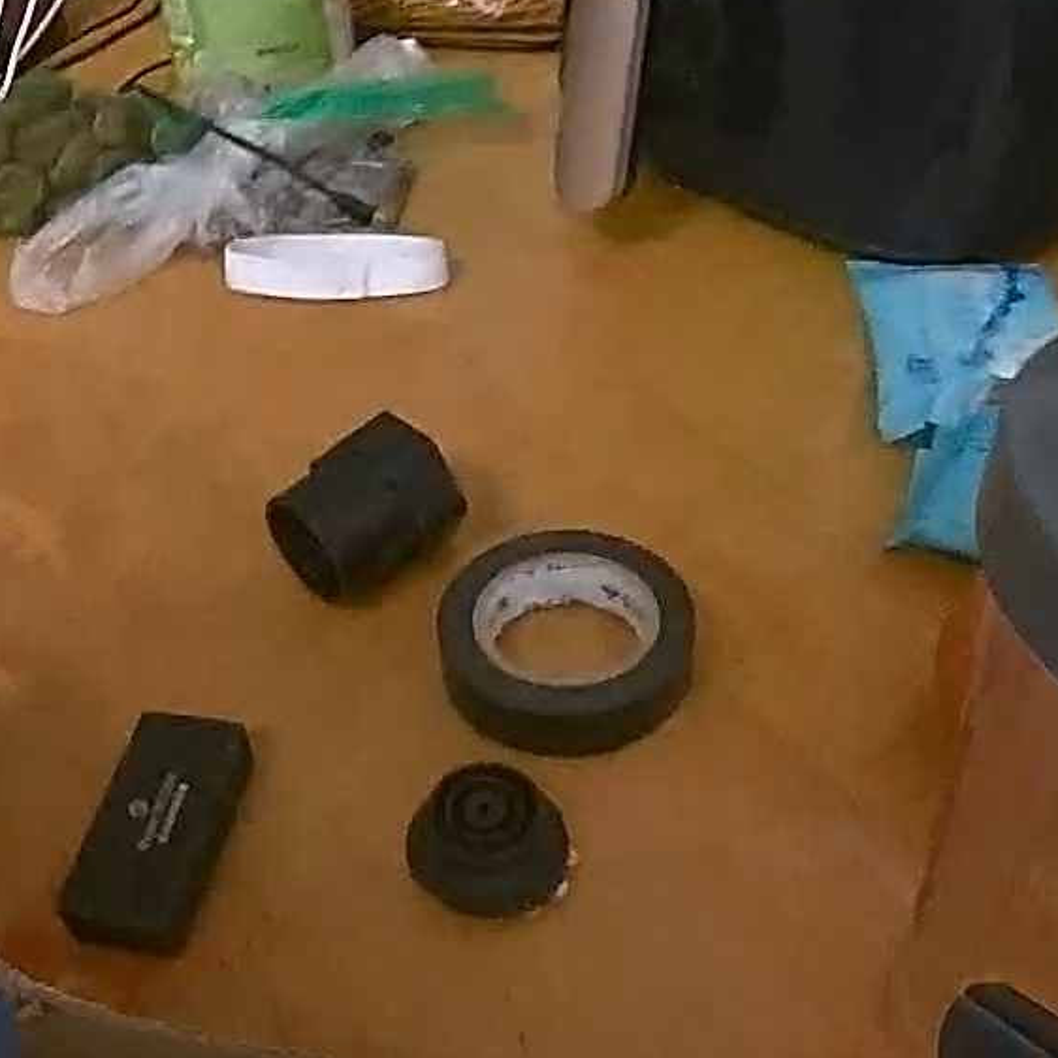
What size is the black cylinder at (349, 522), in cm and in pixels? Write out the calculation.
Physical size ≈ 5.6 cm
Edges: (292, 566), (440, 452)
Size in the image = √((440 − 292)² + (566 − 452)²) = 187 px
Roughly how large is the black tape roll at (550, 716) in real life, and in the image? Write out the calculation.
Physical size ≈ 7.1 cm
Edges: (439, 642), (693, 642)
Size in the image = 693 − 439 = 254 px
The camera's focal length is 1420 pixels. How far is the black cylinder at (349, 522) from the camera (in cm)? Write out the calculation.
Depth = focal length × physical size / size in the image = 1420 × 5.6 / 187 = 42.5 cm
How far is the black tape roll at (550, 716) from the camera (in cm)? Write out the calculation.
Depth = focal length × physical size / size in the image = 1420 × 7.1 / 254 = 39.7 cm
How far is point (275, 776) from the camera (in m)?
0.388
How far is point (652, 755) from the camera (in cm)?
38.6
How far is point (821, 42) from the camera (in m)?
0.491
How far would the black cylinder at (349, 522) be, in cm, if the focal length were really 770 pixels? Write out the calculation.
Depth = focal length × physical size / size in the image = 770 × 5.6 / 187 = 23.1 cm
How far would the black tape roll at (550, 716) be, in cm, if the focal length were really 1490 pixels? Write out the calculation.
Depth = focal length × physical size / size in the image = 1490 × 7.1 / 254 = 41.6 cm
